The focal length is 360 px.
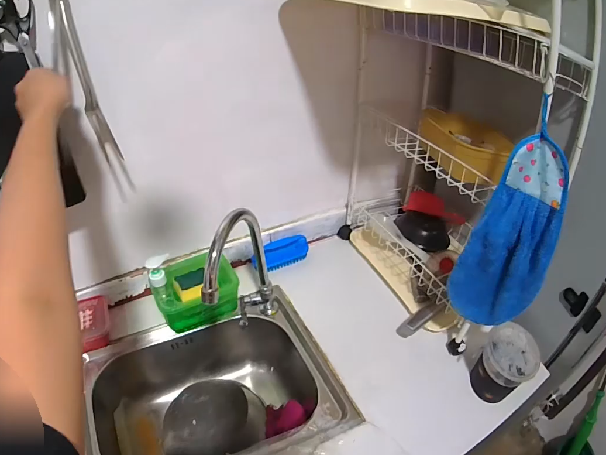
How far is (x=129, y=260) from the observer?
26.09 inches

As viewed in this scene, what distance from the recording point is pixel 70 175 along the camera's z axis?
17.06 inches

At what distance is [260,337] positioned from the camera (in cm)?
72.7

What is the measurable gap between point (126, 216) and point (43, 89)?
1.143ft

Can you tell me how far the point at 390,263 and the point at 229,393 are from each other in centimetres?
46.5

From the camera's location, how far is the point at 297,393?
0.67 m

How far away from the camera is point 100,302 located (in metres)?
0.64

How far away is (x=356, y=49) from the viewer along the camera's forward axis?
0.65m

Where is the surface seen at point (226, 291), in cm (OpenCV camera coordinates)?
(-14.9, 12.4, 68.1)

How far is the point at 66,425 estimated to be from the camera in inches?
5.54

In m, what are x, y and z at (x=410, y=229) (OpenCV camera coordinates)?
(0.250, -0.002, 0.807)

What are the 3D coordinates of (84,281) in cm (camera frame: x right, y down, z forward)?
(-44.2, 10.0, 62.7)

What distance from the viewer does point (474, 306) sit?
20.99 inches

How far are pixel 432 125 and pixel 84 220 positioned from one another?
665 millimetres

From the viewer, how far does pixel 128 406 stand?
60.4cm

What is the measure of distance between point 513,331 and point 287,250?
20.21 inches

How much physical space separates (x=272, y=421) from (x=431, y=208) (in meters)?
0.63

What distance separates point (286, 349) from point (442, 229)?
448mm
